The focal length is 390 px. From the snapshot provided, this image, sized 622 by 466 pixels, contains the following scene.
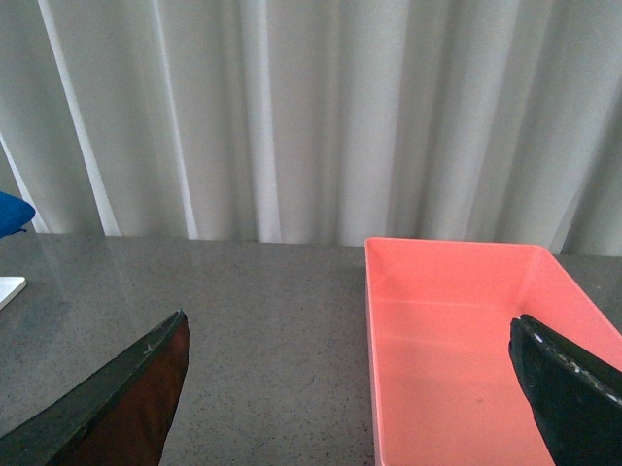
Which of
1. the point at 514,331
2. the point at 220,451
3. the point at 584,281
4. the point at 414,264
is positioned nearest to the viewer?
the point at 514,331

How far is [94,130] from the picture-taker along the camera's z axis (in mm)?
643

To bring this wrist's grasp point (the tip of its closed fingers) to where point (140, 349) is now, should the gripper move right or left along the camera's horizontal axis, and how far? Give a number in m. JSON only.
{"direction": "left", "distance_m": 0.044}

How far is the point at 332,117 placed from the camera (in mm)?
638

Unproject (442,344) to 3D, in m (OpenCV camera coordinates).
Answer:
(0.169, 0.137, 0.495)

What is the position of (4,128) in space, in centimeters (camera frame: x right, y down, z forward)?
(-51.8, -18.5, 64.7)

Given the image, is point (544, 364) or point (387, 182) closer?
point (544, 364)

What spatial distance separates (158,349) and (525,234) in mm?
737

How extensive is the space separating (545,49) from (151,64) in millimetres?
598

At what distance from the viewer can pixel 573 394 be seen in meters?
0.08

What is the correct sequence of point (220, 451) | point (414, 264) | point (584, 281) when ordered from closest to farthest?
point (220, 451) < point (414, 264) < point (584, 281)

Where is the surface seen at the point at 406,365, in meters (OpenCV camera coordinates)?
(0.115, 0.154, 0.464)

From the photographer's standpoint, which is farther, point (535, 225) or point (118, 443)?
point (535, 225)

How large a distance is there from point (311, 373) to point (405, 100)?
0.42 metres

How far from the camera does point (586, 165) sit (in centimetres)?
59.1

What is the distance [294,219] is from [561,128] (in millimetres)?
454

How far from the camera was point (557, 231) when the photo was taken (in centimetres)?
65.4

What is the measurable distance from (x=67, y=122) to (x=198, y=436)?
0.58 metres

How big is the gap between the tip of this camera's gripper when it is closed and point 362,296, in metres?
0.50

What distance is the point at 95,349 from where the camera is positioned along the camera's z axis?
0.49m

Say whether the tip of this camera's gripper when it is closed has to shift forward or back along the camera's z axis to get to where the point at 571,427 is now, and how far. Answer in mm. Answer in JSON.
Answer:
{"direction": "back", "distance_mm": 21}

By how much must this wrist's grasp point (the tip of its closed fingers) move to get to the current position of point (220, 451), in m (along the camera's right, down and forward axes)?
(-0.097, 0.187, 0.274)

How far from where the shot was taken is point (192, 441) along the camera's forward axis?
1.259 feet

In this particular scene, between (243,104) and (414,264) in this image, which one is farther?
(243,104)

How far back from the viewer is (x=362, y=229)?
28.08 inches

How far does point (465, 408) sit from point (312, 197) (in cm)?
42.3

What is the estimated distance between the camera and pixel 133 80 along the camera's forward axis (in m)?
0.63
